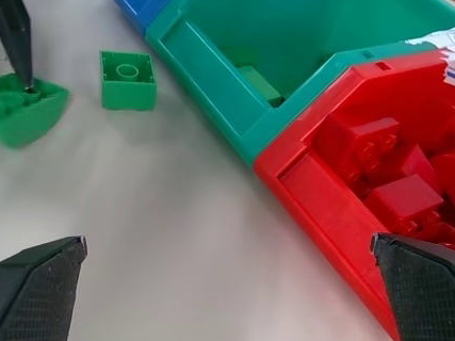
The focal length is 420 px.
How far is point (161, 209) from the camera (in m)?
0.21
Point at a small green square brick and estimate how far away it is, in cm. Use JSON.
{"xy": [128, 77], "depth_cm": 23.4}
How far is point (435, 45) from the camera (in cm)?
22.0
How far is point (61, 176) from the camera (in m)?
0.21
